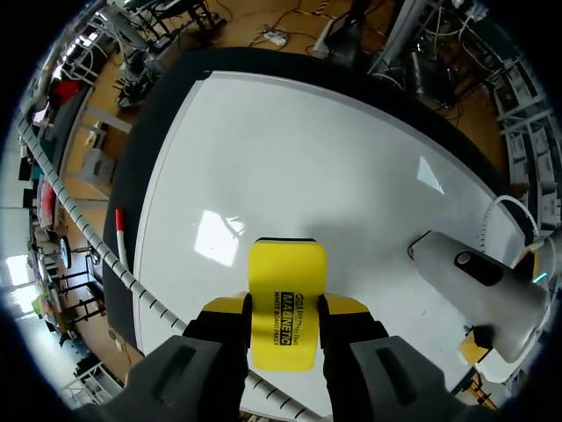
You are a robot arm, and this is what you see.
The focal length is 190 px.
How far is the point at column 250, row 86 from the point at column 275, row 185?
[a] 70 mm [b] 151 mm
[b] 151 mm
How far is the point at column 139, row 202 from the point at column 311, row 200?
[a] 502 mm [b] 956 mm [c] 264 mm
[c] 264 mm
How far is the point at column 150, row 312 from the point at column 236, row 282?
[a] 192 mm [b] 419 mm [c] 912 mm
[a] 192 mm
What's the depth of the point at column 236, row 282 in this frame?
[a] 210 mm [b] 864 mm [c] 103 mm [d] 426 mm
[a] 210 mm
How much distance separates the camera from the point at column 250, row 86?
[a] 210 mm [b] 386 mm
[a] 210 mm
